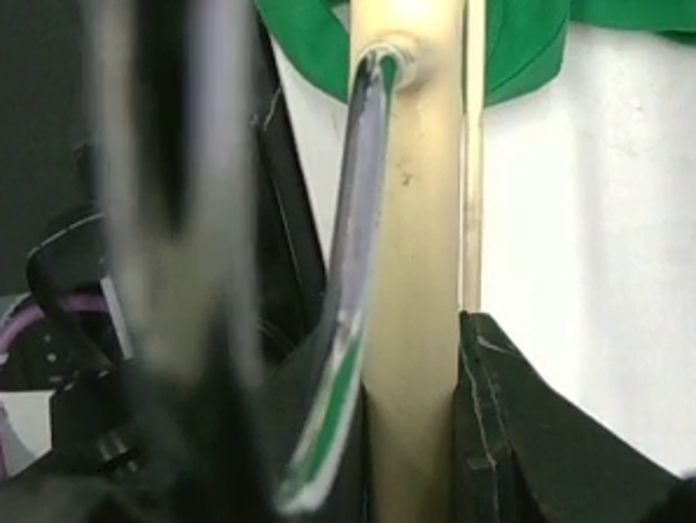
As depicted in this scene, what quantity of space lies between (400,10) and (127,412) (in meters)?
0.166

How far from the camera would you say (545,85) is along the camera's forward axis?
300 mm

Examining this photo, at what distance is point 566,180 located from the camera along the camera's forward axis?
32.4 centimetres

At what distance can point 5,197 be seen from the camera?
0.365 meters

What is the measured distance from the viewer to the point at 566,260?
13.15 inches

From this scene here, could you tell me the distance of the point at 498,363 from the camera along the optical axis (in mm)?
112

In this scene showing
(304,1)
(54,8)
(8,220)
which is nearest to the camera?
(304,1)

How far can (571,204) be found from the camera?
12.84 inches

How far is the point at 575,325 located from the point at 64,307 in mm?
200

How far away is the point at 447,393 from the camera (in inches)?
4.22

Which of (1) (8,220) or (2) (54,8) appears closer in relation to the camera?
(2) (54,8)

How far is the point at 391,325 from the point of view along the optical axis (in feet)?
0.348

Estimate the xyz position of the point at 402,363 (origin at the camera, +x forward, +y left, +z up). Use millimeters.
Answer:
(107, -6, -12)

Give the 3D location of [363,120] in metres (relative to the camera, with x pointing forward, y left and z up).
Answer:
(0.098, -0.002, 0.015)

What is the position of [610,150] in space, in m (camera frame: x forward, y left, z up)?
(0.317, -0.093, 0.039)

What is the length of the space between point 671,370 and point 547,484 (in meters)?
0.286

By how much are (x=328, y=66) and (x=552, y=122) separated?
0.265 feet

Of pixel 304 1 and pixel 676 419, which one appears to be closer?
pixel 304 1

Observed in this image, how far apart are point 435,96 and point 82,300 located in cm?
29.5

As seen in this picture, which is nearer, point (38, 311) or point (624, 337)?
point (624, 337)

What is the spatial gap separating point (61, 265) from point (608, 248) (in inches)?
8.20

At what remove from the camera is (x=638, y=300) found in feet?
1.097

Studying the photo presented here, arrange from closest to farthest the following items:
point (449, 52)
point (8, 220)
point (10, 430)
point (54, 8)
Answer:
point (449, 52) → point (54, 8) → point (8, 220) → point (10, 430)
